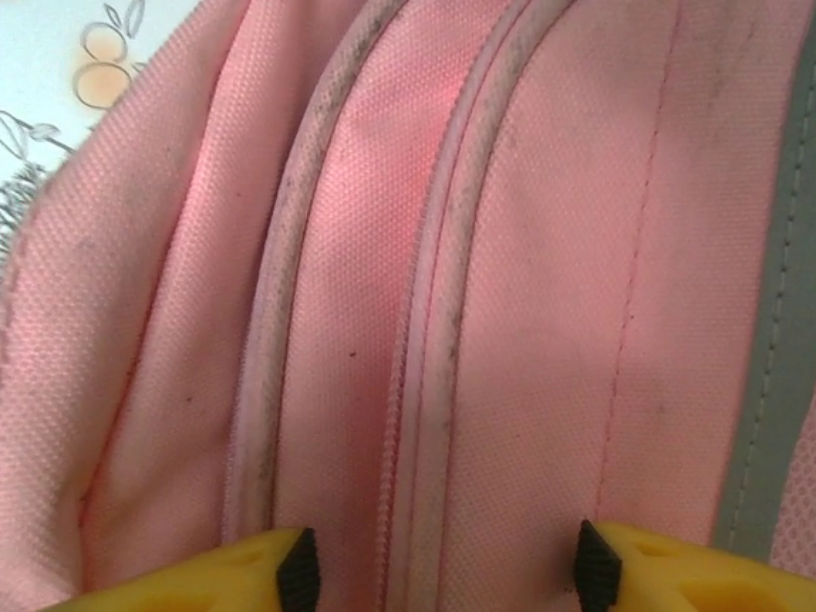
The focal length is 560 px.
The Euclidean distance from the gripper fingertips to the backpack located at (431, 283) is 5 centimeters.
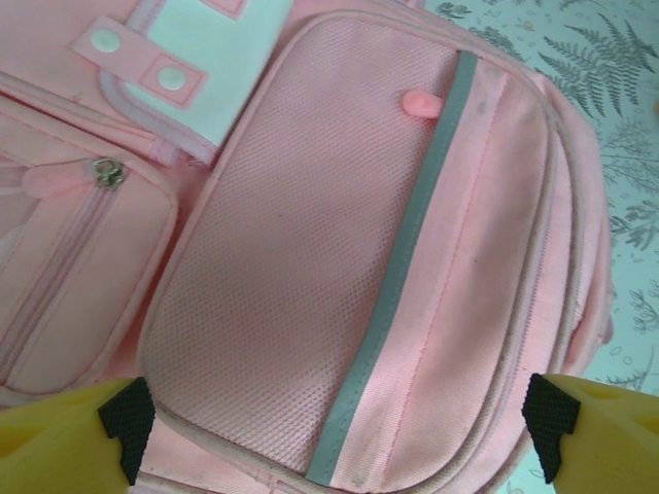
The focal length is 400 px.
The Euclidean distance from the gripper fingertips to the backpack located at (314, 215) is 9 centimeters.
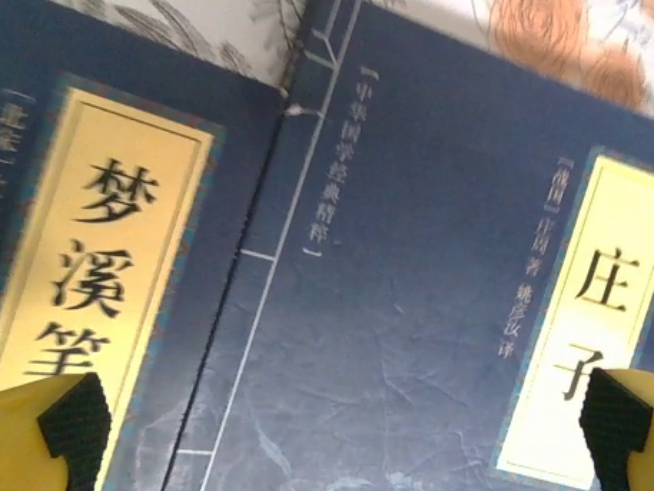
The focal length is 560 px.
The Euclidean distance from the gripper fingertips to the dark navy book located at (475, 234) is 7 centimeters.
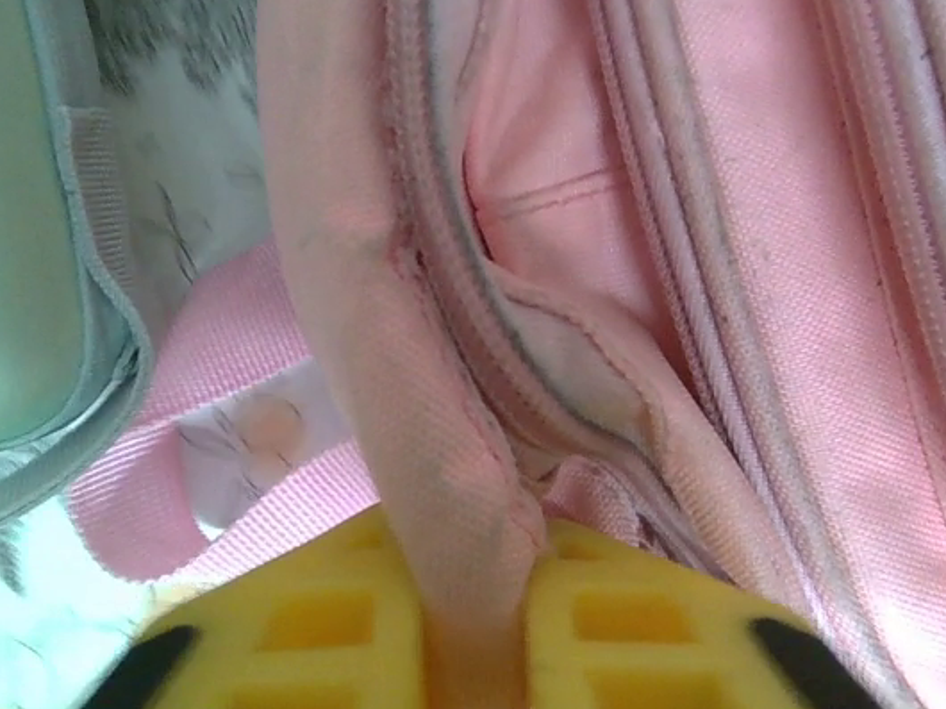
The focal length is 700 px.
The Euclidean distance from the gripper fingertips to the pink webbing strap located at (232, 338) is 7 centimeters.
